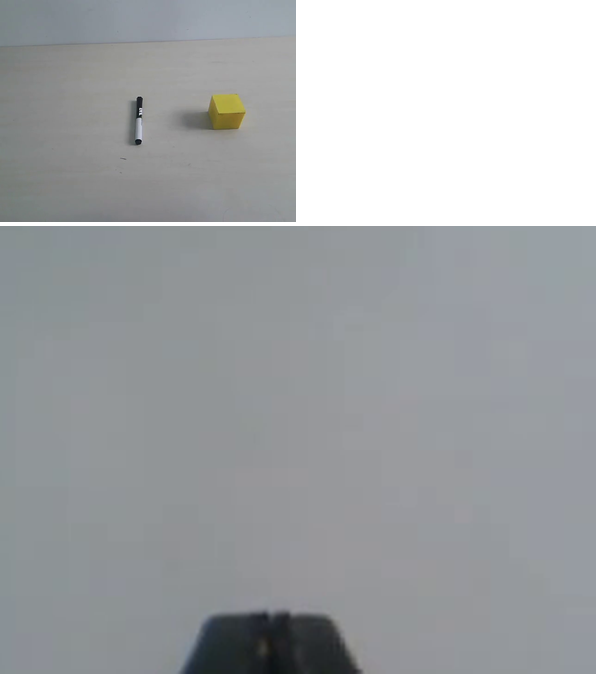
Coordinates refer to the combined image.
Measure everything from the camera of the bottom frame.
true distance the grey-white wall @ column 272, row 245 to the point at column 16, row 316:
16 centimeters
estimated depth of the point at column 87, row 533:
70 centimeters
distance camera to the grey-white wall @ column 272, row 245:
68 centimeters
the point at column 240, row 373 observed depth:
69 centimeters
